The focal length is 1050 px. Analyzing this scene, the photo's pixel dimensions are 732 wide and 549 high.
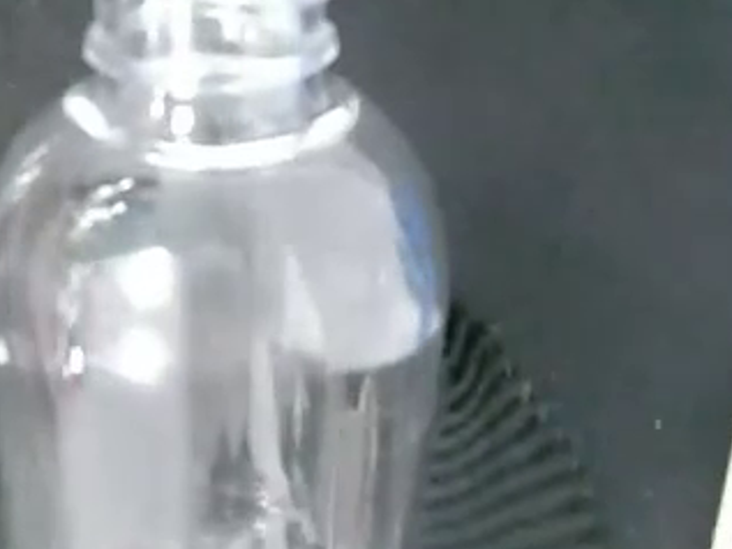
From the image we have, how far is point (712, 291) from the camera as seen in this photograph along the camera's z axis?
23.2 centimetres

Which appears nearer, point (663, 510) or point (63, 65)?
point (63, 65)

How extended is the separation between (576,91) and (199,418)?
0.444 feet

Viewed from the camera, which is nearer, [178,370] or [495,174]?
[178,370]

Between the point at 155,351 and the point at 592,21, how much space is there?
13.9cm

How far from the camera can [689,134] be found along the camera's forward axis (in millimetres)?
218

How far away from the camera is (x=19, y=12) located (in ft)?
0.594

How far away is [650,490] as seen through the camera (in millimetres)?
246

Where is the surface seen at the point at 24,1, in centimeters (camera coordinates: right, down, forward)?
(-6.1, -4.9, 18.1)

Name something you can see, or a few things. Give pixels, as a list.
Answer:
- clear uncapped bottle [211, 266]

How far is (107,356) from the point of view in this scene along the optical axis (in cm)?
9.7

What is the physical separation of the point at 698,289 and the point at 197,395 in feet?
0.522

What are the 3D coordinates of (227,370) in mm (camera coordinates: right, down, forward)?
(-13, 9, 97)

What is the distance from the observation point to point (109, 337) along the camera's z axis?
0.097 metres

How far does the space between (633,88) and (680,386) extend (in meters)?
0.068

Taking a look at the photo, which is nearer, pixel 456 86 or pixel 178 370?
pixel 178 370

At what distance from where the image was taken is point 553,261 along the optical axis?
222 mm

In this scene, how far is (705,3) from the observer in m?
0.209
